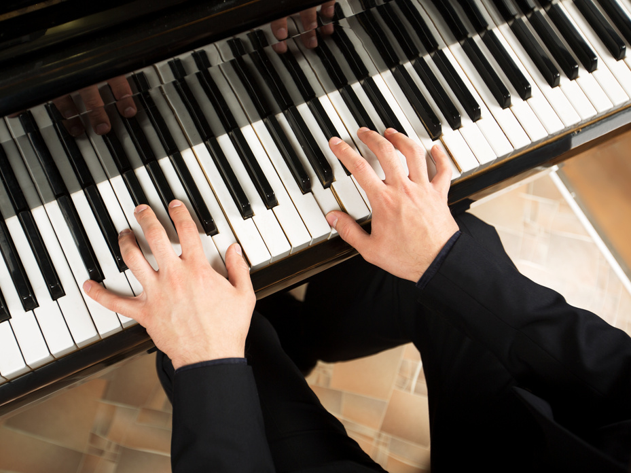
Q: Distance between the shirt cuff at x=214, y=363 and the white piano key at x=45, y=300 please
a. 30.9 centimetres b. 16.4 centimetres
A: b.
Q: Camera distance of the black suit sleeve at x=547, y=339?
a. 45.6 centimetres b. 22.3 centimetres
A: a.
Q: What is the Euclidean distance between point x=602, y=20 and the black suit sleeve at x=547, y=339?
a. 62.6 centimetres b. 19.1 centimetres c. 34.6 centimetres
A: c.
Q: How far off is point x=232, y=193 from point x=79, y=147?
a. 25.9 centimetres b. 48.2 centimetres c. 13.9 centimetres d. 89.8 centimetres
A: c.
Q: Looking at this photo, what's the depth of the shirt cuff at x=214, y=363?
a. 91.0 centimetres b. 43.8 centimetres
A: b.
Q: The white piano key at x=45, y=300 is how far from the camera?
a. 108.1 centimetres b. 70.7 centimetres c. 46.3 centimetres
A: c.
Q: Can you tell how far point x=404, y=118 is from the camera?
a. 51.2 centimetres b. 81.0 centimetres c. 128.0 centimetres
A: a.
